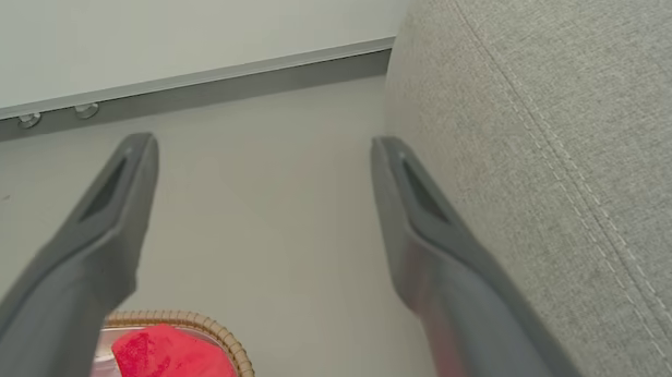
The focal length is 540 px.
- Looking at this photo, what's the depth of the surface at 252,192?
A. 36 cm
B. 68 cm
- B. 68 cm
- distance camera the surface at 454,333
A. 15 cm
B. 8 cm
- B. 8 cm
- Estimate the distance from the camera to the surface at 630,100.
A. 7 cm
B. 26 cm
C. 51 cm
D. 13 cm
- B. 26 cm
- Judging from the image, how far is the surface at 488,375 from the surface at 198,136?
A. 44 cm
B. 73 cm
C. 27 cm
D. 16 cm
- B. 73 cm
